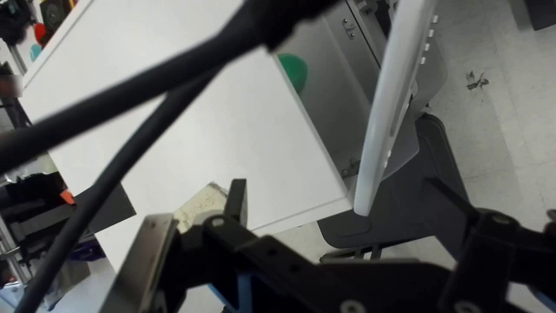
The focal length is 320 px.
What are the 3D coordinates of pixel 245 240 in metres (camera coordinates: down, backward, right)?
(0.026, -0.099, -0.010)

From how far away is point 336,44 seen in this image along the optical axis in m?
0.418

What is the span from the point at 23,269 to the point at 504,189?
2.399 metres

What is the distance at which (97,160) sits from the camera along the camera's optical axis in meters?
0.334

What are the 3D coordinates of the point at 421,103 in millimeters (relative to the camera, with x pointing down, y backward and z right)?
(-130, -770, 346)

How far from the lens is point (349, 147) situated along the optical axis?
44.3cm

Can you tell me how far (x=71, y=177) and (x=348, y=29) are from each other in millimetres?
534

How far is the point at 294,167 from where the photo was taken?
232mm

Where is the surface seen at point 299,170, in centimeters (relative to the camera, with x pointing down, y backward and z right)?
(1.0, -23.2, 1.5)

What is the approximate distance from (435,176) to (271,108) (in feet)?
3.707

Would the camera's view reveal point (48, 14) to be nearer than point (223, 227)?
No

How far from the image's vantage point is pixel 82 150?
33.6 cm

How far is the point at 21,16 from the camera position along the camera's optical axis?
119.4cm

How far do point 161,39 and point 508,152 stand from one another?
4.729 feet

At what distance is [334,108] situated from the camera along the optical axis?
0.441m

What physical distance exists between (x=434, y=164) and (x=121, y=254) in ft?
3.645

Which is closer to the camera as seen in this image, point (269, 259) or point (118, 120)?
point (269, 259)

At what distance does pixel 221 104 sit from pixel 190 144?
5.1 cm

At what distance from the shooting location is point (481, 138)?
1305 millimetres

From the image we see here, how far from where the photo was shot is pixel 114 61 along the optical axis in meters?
0.282

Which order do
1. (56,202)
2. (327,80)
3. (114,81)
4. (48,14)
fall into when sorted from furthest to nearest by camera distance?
1. (56,202)
2. (48,14)
3. (327,80)
4. (114,81)

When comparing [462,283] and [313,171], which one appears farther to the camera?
[313,171]

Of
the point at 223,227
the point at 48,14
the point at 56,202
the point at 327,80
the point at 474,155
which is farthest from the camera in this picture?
the point at 56,202
